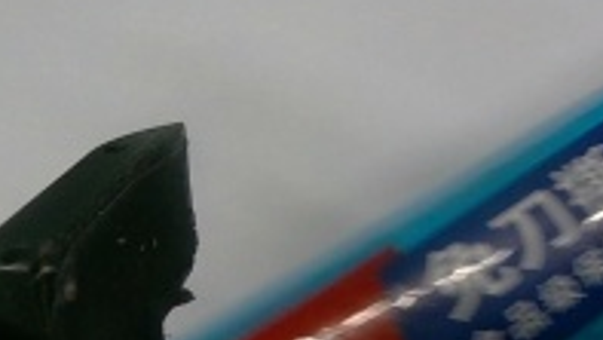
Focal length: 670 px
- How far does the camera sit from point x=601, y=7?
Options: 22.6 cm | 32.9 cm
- 22.6 cm
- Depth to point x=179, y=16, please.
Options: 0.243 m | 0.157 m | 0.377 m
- 0.243 m
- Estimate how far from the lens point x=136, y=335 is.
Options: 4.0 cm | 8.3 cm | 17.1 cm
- 8.3 cm
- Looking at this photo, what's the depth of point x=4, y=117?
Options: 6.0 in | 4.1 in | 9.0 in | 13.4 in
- 9.0 in
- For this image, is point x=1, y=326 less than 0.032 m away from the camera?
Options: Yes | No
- No
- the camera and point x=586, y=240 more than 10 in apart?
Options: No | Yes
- No
